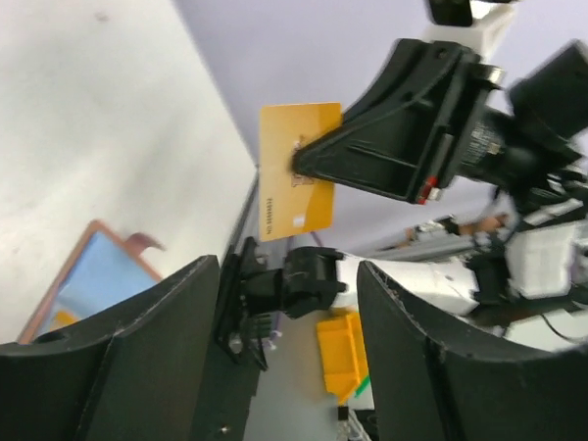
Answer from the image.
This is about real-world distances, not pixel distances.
For the log: distance between the point at 372,197 and the point at 418,175? Use a full sentence.
Answer:
The segment joining the point at 372,197 and the point at 418,175 has a length of 59.4cm.
For the log: distance between the point at 554,123 and the point at 140,31? Use a full sentence.
Answer:
The segment joining the point at 554,123 and the point at 140,31 has a length of 45.7cm.
For the log: distance between the point at 199,64 and the point at 32,132? Use a full sentence.
Answer:
The segment joining the point at 199,64 and the point at 32,132 has a length of 34.3cm.
